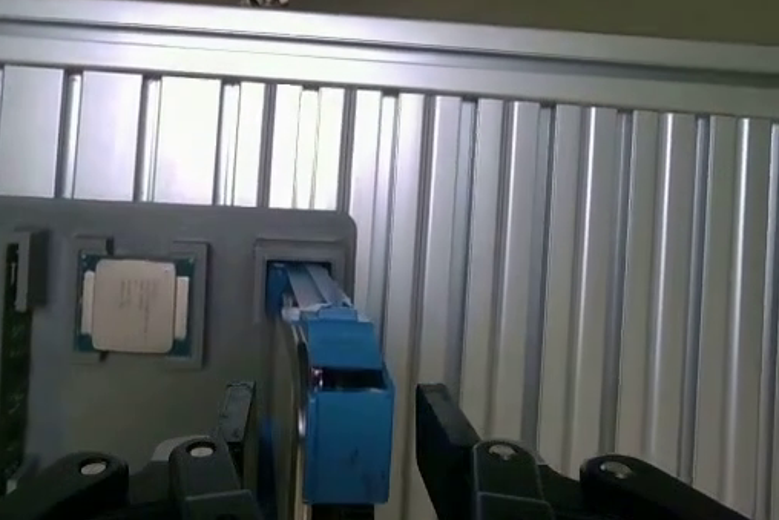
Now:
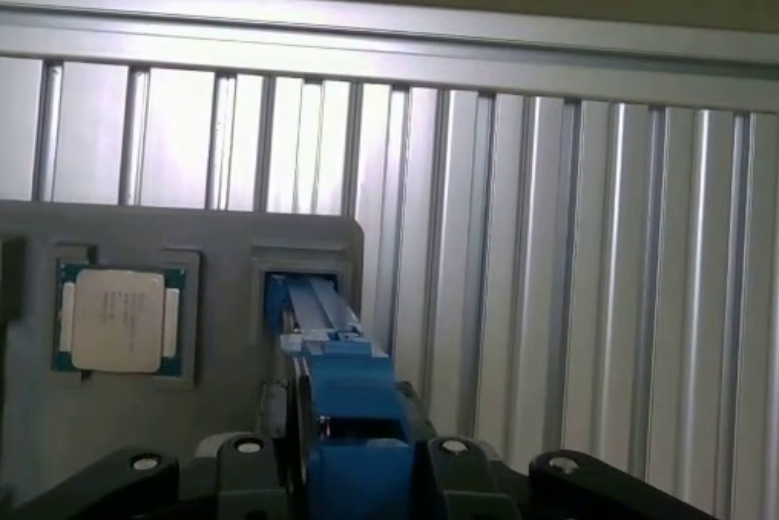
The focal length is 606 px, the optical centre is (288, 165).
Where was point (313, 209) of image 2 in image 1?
[311, 205]
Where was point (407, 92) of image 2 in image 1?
[396, 98]
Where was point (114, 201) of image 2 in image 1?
[129, 198]
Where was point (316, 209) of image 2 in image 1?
[314, 205]
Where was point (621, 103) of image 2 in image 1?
[593, 107]
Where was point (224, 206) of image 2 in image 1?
[230, 202]
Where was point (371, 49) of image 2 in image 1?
[364, 59]
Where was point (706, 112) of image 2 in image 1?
[670, 115]
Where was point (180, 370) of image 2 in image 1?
[190, 351]
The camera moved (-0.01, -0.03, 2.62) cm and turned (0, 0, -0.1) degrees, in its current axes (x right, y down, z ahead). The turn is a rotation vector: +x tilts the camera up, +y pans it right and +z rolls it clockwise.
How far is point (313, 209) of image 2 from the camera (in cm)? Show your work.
In image 1: (311, 205)
Lens distortion: small
Without the rotation = (311, 205) rotated by (0, 0, 0.1) degrees = (311, 205)
Disparity in y = 205 - 209 = -4 px, too small to triangulate
Estimated depth: about 27.3 cm
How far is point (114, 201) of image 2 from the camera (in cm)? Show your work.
In image 1: (129, 198)
Lens distortion: small
Without the rotation = (129, 198) rotated by (0, 0, 0.1) degrees = (129, 198)
Disparity in x = 129 - 114 = 15 px
Pixels from centre = 129 - 288 = -159 px
Depth = (focal length * move right - pixels from centre * move ahead) / disparity = (606 * (-0.01) - (-159) * 2.62) / 15 = (-6.06 - (-416.58)) / 15 = 410.52 / 15 = 27.4 cm
